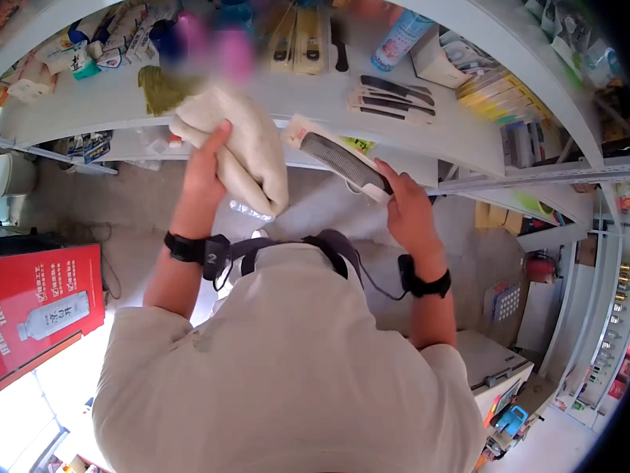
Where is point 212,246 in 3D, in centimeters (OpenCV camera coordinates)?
(-14.9, 1.6, 33.2)

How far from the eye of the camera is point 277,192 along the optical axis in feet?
1.062

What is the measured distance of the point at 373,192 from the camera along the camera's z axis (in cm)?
39.0

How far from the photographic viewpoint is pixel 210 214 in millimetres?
340

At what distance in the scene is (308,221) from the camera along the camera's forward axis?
139.9 cm

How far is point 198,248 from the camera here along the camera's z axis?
1.068ft

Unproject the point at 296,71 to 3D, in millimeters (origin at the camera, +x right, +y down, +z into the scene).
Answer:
(-33, -380, 464)

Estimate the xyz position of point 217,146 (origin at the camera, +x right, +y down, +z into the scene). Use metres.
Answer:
(-0.132, -0.125, 0.297)

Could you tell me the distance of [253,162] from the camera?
1.000 feet

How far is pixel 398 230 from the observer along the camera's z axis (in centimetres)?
36.3

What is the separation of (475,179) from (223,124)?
92.3cm

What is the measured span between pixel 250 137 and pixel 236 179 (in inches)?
2.58

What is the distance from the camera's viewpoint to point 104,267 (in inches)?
45.27

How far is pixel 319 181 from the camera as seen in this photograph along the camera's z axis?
51.90 inches
